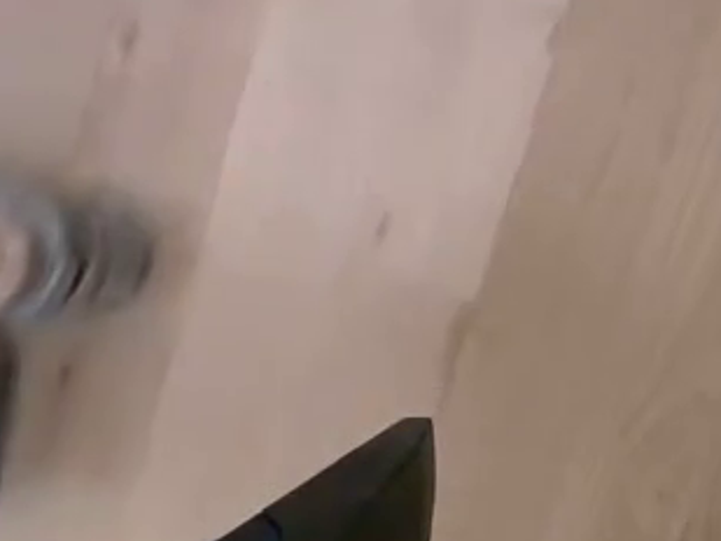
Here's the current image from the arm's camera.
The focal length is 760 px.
Operator: Tell me how far it is between the surface at (x=668, y=185) and the surface at (x=421, y=169).
Options: 132 mm | 212 mm | 82 mm | 51 mm
Robot: 82 mm
Operator: Tell me how far it is between the surface at (x=136, y=269) and the surface at (x=325, y=73).
Options: 88 mm | 46 mm
Robot: 88 mm
Operator: Tell me how far it is between the surface at (x=327, y=145) and the surface at (x=360, y=106). Roughly is fine.
Robot: 17 mm
Operator: what depth is the surface at (x=325, y=73) at
Options: 853 mm | 257 mm | 468 mm
Robot: 257 mm
Operator: What distance separates the surface at (x=136, y=269) from the camera?
Options: 264 mm | 1162 mm | 554 mm
Robot: 264 mm
Operator: How far back from the lens is the surface at (x=421, y=169)?
Options: 253 mm | 1039 mm | 512 mm | 2106 mm
Robot: 253 mm
